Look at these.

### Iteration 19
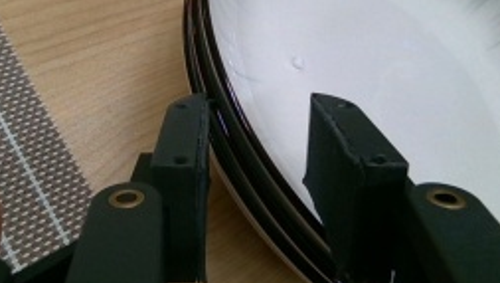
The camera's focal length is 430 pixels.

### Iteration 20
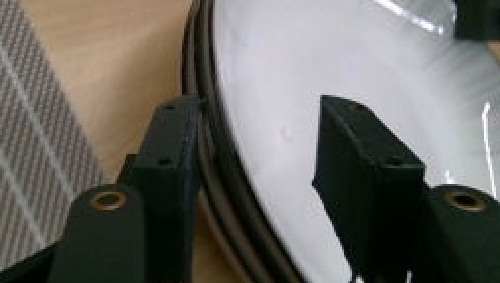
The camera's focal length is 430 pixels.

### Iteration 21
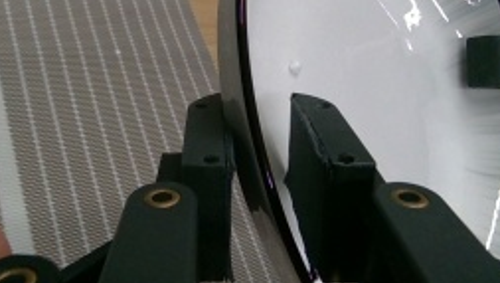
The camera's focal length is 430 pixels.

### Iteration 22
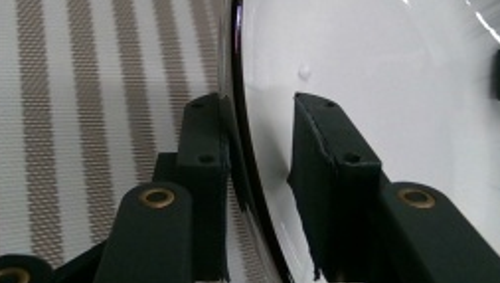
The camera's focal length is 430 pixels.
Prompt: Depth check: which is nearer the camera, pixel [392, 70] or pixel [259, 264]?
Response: Pixel [392, 70]

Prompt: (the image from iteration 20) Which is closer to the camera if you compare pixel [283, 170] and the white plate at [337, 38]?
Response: Pixel [283, 170]

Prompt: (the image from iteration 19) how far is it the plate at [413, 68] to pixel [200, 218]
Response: 0.147 m

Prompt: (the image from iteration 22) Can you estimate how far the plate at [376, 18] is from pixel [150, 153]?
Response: 0.113 m

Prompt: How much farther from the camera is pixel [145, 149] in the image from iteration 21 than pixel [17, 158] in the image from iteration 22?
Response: 0.096 m

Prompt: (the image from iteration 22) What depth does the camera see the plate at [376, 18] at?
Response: 0.174 m

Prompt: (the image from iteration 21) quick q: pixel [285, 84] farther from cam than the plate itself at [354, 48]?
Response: Nope

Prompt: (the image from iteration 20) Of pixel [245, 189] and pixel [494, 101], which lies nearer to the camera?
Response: Pixel [245, 189]

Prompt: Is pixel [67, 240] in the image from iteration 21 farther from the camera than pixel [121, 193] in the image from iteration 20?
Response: Yep

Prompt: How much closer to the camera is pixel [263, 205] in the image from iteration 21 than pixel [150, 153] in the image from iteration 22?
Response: 0.109 m

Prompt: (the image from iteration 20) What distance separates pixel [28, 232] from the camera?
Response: 0.114 m

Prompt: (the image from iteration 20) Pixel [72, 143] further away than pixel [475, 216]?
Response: Yep

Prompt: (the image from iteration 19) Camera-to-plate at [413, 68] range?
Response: 0.191 m

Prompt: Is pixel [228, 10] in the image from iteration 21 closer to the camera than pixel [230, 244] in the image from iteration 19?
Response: Yep

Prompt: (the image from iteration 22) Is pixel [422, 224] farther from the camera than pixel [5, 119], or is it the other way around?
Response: Pixel [5, 119]

